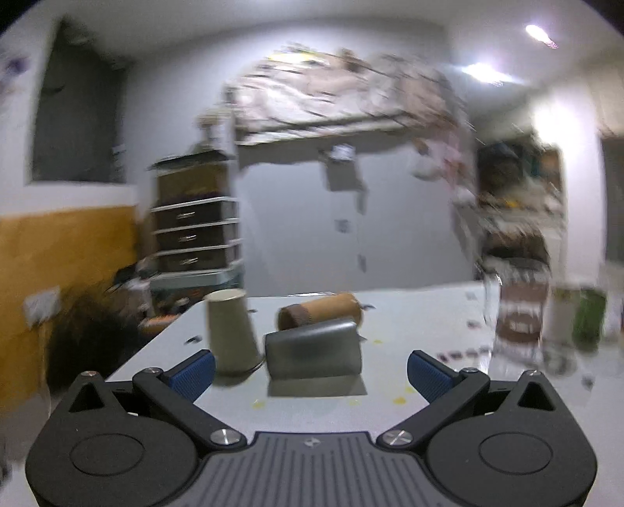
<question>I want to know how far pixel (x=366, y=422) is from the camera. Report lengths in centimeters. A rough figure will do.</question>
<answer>about 28 centimeters</answer>
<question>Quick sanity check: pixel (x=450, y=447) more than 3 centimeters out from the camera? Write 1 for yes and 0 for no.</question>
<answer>1</answer>
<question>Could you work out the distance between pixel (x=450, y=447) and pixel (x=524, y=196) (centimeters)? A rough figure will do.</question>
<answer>about 291 centimeters</answer>
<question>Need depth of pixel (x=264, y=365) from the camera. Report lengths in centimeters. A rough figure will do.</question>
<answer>about 41 centimeters</answer>
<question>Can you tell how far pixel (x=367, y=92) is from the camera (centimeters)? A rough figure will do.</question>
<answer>about 111 centimeters</answer>
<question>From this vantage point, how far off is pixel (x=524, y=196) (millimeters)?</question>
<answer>about 2059 millimeters</answer>
